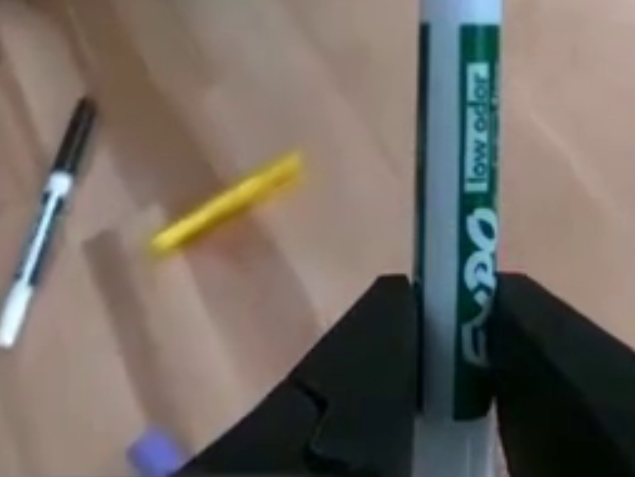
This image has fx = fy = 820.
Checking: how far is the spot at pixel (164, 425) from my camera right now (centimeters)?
36.8 centimeters
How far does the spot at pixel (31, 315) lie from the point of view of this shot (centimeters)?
40.7 centimeters
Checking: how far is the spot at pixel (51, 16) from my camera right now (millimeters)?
491 millimeters
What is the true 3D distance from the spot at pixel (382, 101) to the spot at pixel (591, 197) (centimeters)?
11.5 centimeters
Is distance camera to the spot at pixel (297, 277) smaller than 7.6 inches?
no
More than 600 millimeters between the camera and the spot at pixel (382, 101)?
no
